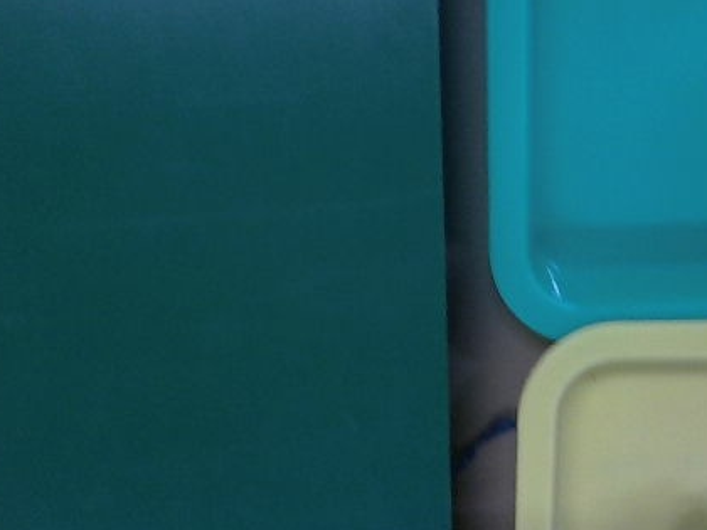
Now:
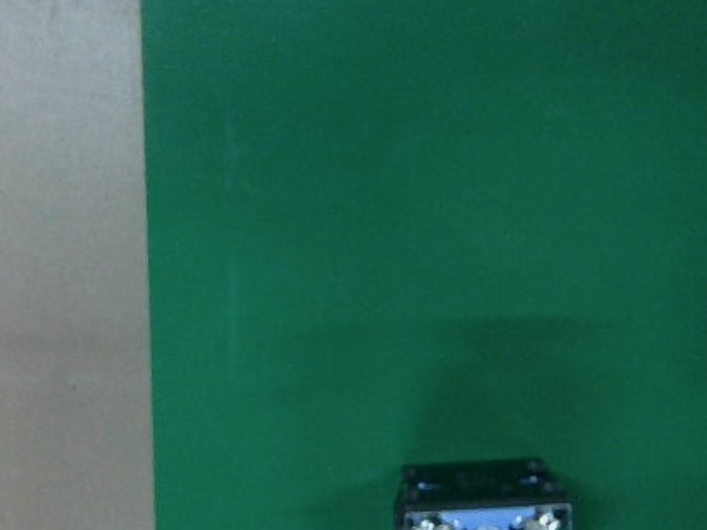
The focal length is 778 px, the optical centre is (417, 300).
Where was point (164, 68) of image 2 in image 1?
out of view
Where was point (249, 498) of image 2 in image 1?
out of view
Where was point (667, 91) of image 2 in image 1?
out of view
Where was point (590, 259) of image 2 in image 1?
out of view
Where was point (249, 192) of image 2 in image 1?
out of view
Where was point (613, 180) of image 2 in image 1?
out of view
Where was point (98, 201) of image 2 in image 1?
out of view
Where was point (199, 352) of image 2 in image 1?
out of view
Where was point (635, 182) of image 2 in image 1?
out of view
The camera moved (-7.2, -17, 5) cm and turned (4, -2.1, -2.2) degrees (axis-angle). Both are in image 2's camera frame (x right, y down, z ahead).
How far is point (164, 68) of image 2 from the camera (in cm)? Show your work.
Same point in image 1: out of view, so can't triangulate
Depth ≈ 15.7 cm
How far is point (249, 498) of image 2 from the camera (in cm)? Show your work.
Same point in image 1: out of view, so can't triangulate
Depth ≈ 16.8 cm
